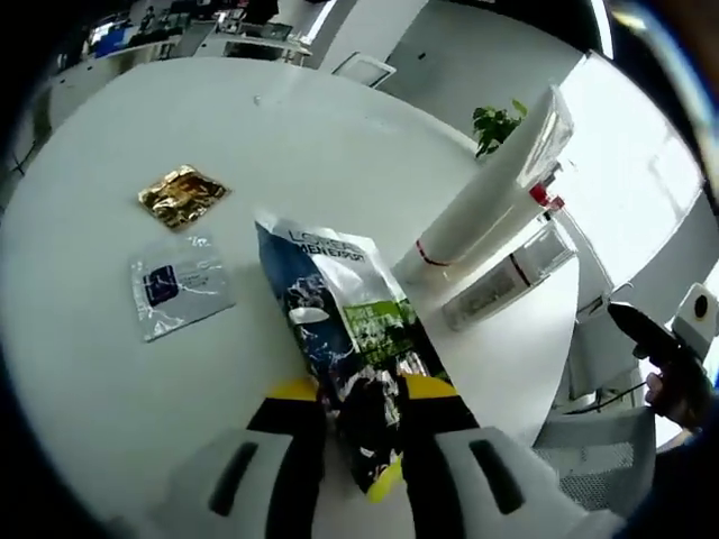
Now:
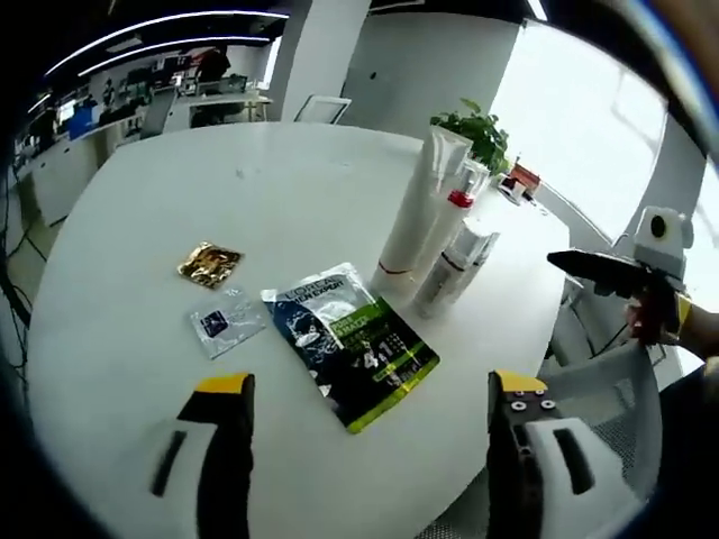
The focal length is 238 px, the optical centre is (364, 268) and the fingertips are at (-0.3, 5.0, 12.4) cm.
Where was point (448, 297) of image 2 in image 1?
[491, 313]
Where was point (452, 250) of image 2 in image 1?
[525, 257]
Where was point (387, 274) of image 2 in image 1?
[424, 262]
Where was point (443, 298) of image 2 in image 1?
[487, 313]
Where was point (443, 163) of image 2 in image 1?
[549, 142]
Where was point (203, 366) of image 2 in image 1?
[134, 350]
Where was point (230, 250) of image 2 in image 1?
[215, 182]
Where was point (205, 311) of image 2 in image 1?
[154, 262]
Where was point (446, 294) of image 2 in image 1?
[492, 310]
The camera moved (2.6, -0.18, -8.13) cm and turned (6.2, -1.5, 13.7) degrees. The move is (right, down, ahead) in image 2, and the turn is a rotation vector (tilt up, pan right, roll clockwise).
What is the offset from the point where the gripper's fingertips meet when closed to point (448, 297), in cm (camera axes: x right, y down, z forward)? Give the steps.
Same point in image 1: (491, 313)
Lens distortion: too large to triangulate
Depth ≈ 24.5 cm
Right of the camera ≈ 9.2 cm
Down from the camera ≈ 3.1 cm
Offset = (right, down, depth) − fingertips = (9.2, 3.1, 24.5) − (-0.3, 5.0, 12.4) = (9.5, -1.9, 12.1) cm
Between the fingers? no
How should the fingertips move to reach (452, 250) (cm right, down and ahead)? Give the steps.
Same point in image 1: (525, 257)
Lens distortion: too large to triangulate
Depth ≈ 21.2 cm
Right of the camera ≈ 8.2 cm
Down from the camera ≈ -1.7 cm
Offset = (right, down, depth) − fingertips = (8.2, -1.7, 21.2) − (-0.3, 5.0, 12.4) = (8.5, -6.7, 8.8) cm
Between the fingers? no
